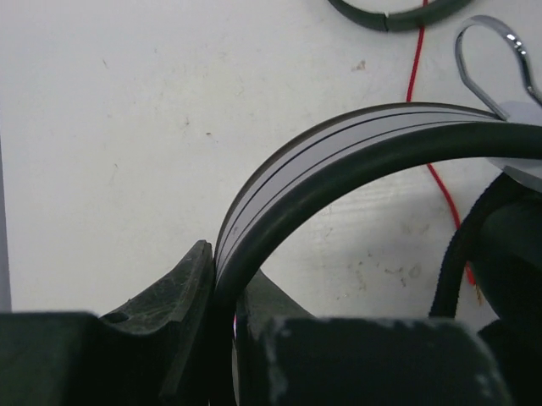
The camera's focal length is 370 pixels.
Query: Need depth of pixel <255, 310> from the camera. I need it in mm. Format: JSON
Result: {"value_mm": 79}
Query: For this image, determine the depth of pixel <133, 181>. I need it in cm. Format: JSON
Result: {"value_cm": 36.7}
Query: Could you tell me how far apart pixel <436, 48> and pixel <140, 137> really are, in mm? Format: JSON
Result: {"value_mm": 273}
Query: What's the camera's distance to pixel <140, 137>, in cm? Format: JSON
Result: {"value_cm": 36.7}
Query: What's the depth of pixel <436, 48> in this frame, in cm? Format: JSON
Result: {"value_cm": 27.4}
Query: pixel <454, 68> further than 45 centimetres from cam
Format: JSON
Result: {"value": false}
